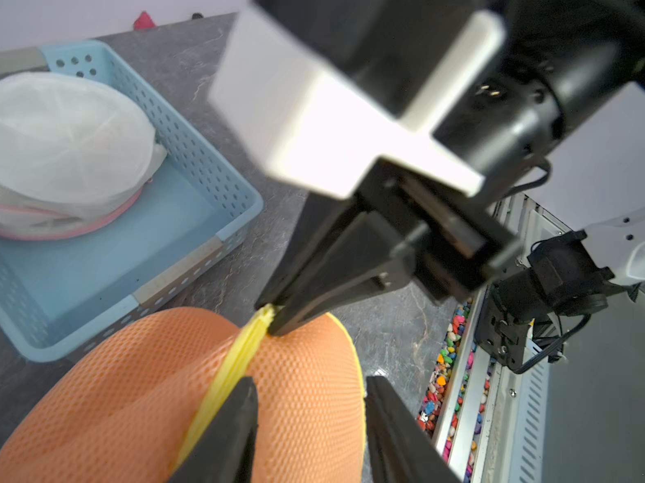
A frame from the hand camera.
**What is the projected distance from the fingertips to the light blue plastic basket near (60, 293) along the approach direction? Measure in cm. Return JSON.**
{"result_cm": 15.0}

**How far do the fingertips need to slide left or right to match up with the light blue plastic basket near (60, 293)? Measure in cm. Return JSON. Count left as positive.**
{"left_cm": 23.8}

